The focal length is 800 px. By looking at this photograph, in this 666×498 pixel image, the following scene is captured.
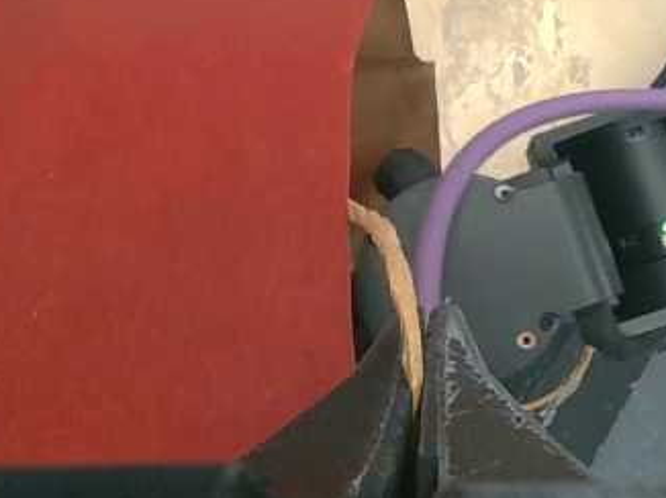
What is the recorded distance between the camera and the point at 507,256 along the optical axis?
8.01 inches

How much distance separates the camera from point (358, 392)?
0.334 feet

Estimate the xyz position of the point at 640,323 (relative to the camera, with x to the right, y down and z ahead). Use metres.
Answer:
(0.106, 0.026, 0.264)

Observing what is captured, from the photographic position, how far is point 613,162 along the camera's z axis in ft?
0.855

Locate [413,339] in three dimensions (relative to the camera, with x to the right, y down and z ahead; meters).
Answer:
(0.013, 0.014, 0.124)

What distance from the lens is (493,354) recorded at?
20.4cm

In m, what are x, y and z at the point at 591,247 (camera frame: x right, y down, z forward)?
(0.067, 0.000, 0.200)

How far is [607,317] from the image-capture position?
0.263m

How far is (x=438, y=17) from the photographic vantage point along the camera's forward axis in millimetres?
575

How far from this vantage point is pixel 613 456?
0.559 metres

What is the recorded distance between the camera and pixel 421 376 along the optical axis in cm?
10.8

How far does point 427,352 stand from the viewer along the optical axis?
11.8cm
